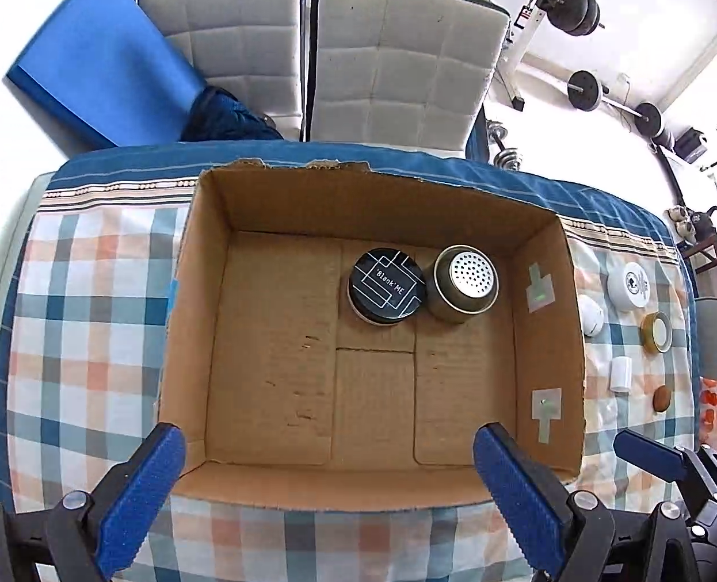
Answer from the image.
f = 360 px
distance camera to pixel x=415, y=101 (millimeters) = 727
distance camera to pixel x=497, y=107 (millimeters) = 1607
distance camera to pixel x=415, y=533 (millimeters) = 296
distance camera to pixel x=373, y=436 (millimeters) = 324
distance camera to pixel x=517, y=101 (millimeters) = 1622
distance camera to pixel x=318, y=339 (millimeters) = 346
